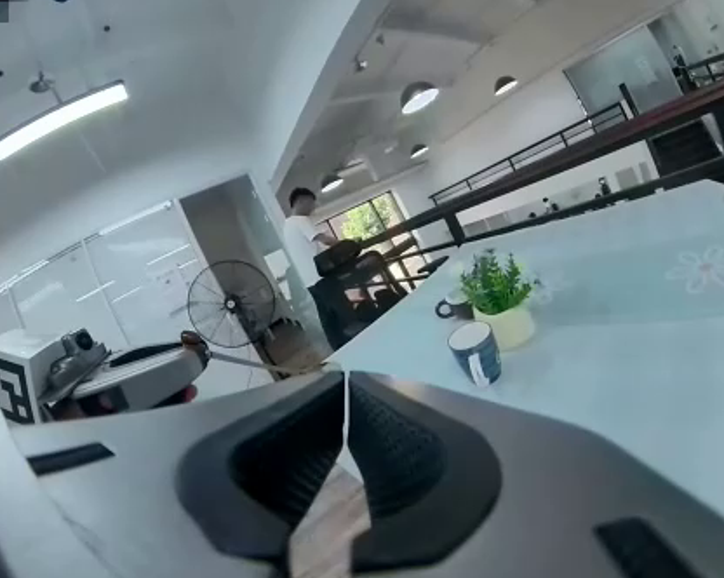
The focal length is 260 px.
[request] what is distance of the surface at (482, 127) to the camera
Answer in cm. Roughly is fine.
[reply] 598 cm
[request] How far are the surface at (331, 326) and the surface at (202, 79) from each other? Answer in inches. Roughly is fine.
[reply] 132 in
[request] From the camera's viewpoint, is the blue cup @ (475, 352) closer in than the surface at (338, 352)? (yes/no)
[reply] yes
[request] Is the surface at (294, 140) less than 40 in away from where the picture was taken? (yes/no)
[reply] no
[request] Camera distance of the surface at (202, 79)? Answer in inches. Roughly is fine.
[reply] 89 in
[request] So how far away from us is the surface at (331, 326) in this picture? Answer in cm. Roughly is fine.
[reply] 239 cm
